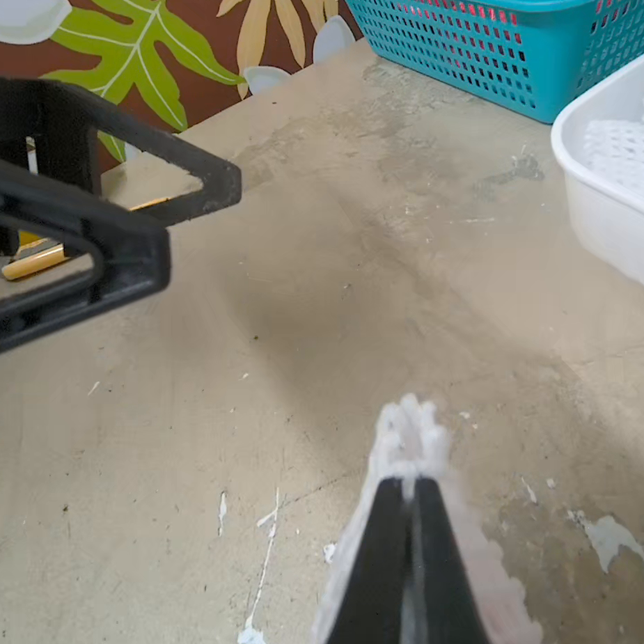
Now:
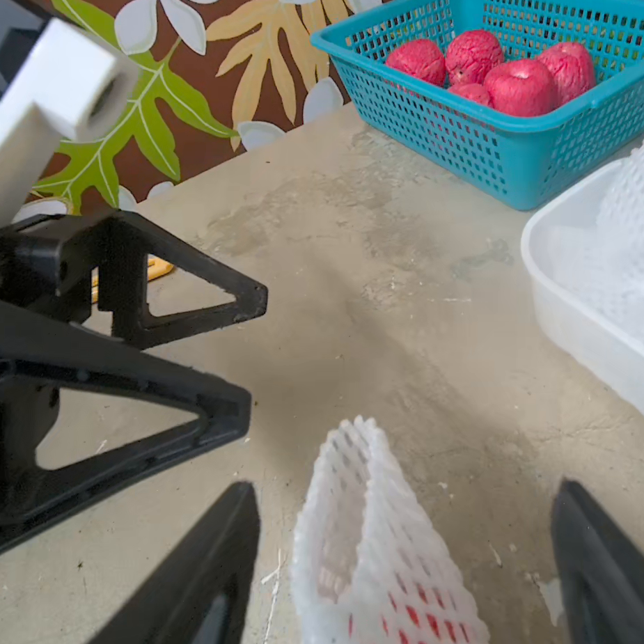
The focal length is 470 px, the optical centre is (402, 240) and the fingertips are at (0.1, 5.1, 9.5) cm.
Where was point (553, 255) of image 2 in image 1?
[591, 149]
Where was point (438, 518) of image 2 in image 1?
[459, 451]
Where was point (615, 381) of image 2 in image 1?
out of view
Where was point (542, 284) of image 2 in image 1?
[578, 177]
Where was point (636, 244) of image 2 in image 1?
out of view
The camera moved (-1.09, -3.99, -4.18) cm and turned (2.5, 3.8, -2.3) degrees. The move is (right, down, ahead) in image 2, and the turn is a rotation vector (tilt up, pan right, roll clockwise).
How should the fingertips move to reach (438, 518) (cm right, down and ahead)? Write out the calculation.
Match in image 1: (459, 451)
Lens distortion: small, but non-square pixels can throw off triangulation
Depth: about 25.3 cm
Right of the camera: about 2.0 cm
Down from the camera: about 13.9 cm
From the fingertips = (right, down, depth) - fingertips = (2.0, 13.9, 25.3) - (0.1, 5.1, 9.5) = (1.9, 8.8, 15.8) cm
Between the fingers? no
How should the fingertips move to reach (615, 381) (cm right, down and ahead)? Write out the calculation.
Match in image 1: out of view, so can't triangulate
Depth: about 27.3 cm
Right of the camera: about 12.4 cm
Down from the camera: about 7.6 cm
From the fingertips = (right, down, depth) - fingertips = (12.4, 7.6, 27.3) - (0.1, 5.1, 9.5) = (12.3, 2.5, 17.8) cm
Between the fingers? no
